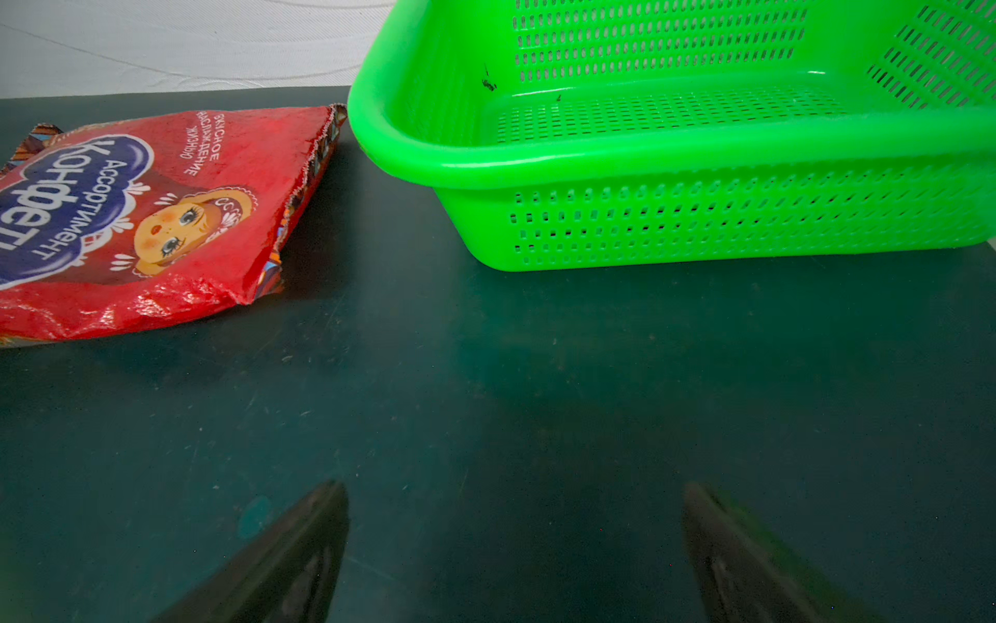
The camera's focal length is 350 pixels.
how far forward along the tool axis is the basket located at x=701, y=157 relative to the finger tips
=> 85 mm
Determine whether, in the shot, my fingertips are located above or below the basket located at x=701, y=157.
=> below
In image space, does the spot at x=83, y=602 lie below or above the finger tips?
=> below
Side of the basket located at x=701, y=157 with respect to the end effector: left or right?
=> right
